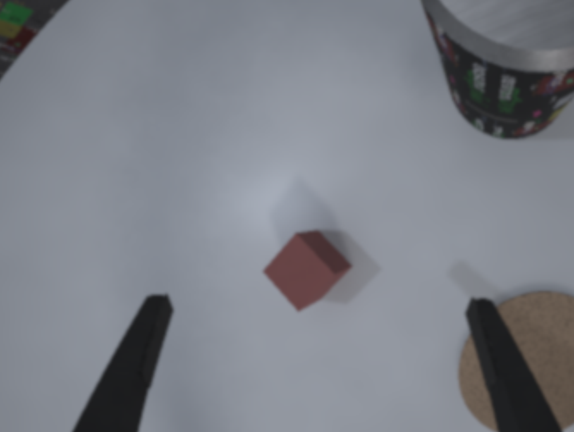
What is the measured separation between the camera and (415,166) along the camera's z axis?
211 millimetres

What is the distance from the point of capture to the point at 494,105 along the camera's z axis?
12.8 cm

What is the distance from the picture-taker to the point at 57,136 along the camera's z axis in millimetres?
368

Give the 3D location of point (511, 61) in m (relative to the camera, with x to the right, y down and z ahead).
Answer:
(0.055, -0.038, 0.084)

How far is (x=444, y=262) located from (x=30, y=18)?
2.696 ft

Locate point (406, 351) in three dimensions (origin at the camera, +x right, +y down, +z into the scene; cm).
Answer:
(6.7, 7.9, 21.5)

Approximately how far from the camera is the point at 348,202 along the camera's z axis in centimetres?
22.9

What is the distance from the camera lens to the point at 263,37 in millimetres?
253

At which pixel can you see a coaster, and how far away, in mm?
(552, 353), 174 mm

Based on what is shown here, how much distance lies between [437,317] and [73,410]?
406 mm

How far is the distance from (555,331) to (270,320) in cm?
17.1

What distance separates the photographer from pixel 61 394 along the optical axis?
0.390m

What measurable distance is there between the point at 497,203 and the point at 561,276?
0.174 ft

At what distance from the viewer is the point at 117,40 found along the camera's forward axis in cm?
32.4

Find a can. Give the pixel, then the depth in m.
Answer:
(521, 0), 0.079 m

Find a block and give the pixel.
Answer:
(306,269)

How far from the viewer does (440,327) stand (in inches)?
8.12
